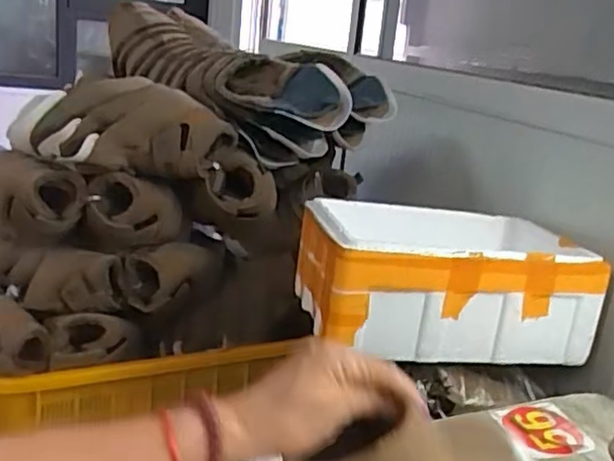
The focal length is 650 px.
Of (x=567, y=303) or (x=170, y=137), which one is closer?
(x=567, y=303)

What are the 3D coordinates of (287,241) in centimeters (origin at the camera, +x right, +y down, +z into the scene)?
(-4.1, 2.3, 138.2)

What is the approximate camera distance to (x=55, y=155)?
3.623 ft

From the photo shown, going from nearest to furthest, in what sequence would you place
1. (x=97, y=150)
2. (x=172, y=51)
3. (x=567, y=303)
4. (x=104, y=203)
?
(x=567, y=303)
(x=97, y=150)
(x=104, y=203)
(x=172, y=51)

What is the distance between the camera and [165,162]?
106.5 centimetres

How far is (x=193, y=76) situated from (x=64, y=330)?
0.501 meters

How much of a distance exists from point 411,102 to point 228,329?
68.1 cm

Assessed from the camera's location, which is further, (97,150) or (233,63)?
(233,63)

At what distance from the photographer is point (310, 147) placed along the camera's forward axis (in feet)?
3.978

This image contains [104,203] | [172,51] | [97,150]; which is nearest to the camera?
[97,150]

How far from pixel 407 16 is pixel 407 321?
51.24 inches

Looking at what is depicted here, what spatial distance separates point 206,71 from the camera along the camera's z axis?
46.28 inches

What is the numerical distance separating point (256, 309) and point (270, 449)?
3.318 ft

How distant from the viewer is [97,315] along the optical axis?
116.4 centimetres

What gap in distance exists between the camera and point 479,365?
36.34 inches

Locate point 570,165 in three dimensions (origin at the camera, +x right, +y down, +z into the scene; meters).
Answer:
(0.488, -0.121, 1.187)

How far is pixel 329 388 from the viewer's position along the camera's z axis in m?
0.412

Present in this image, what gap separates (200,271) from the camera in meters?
1.195

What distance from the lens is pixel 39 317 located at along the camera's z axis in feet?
3.838

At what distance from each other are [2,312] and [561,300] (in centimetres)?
89.4

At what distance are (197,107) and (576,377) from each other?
28.77 inches

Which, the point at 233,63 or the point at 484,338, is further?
the point at 233,63

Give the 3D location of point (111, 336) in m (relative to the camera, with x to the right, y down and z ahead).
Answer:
(-0.339, 0.184, 1.157)
